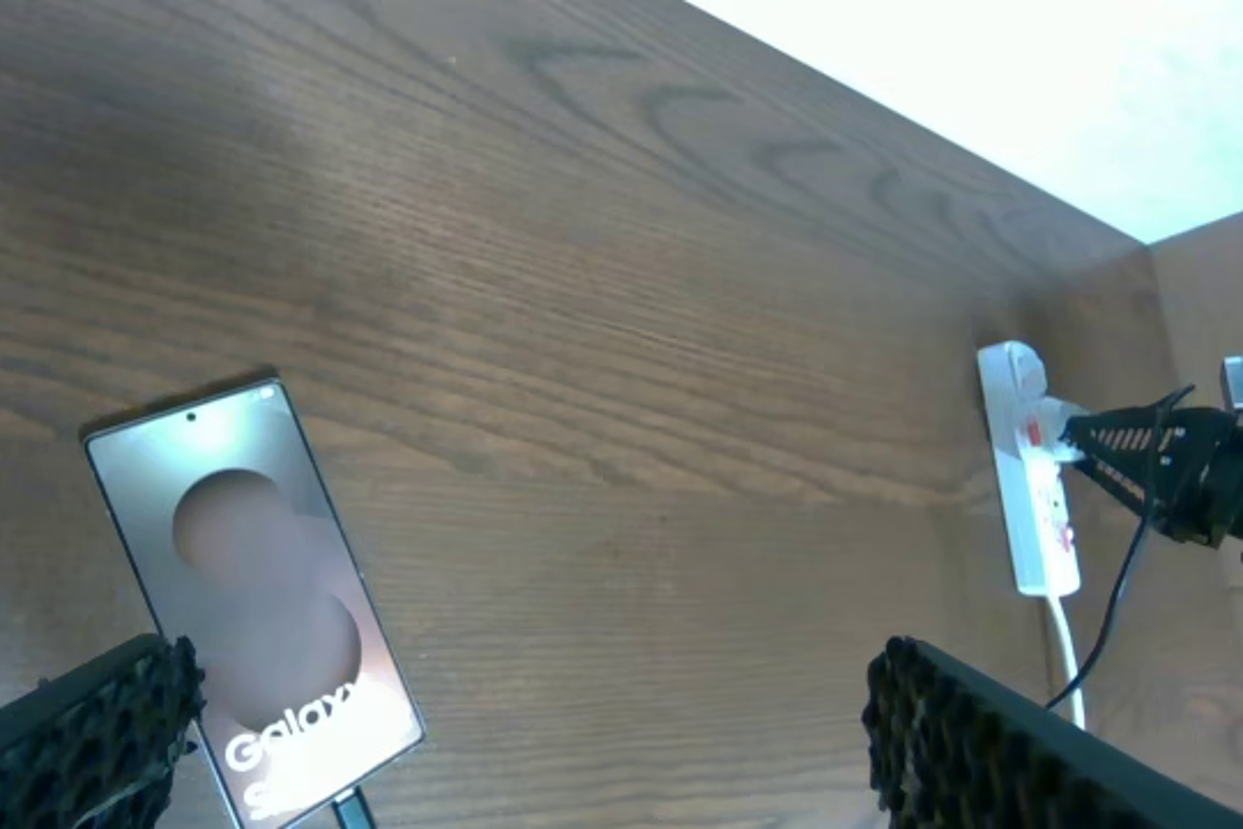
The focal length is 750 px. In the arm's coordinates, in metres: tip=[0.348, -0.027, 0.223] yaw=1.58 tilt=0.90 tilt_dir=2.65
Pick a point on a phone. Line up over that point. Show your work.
Phone: pixel (203, 468)
Spot straight below the gripper: (214, 655)
Gap right in the image ~ -0.013 m
Gap up in the image ~ 0.068 m
Image right, in the arm's axes = (cos(yaw), sin(yaw)) = (cos(1.58), sin(1.58)) = (-0.009, 1.000)
Image up, in the arm's axes = (-sin(yaw), cos(yaw)) = (-1.000, -0.009)
Move = gap right * image right + gap up * image up = -0.013 * (-0.009, 1.000) + 0.068 * (-1.000, -0.009) = (-0.068, -0.014) m
New position = tip + move = (0.348, -0.027) + (-0.068, -0.014) = (0.280, -0.041) m
Length of the move = sqrt((-0.068)**2 + (-0.014)**2) = 0.069 m
Lined up before moving (within 0.02 m)? 0.069 >= 0.02, so no
